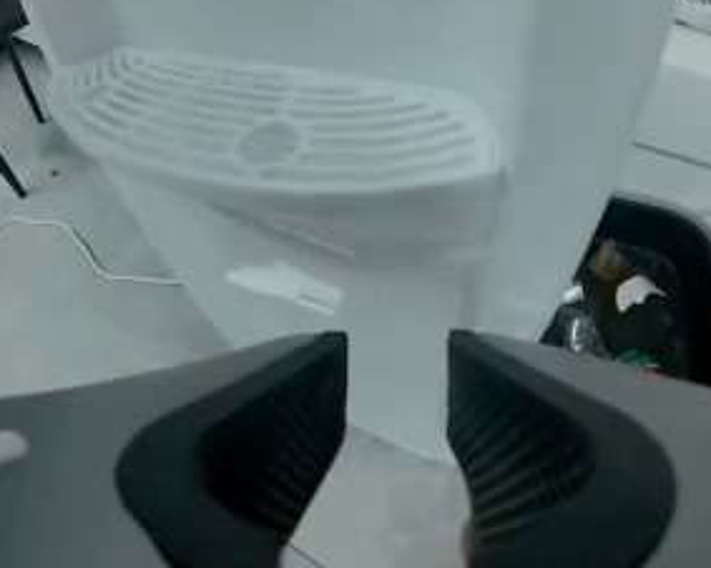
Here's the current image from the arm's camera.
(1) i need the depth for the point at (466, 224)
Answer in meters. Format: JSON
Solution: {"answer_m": 0.104}
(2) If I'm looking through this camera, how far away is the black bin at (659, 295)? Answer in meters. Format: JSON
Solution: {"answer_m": 0.354}
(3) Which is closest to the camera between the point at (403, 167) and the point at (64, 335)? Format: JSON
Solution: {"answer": "point at (403, 167)"}
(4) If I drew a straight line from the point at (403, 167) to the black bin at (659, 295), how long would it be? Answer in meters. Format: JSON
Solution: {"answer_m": 0.414}
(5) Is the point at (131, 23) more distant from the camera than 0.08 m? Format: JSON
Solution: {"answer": true}
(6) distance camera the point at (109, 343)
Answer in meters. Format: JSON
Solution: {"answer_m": 0.608}
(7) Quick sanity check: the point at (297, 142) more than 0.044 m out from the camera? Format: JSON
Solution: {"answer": true}
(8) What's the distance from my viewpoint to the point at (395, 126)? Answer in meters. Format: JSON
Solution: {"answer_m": 0.101}
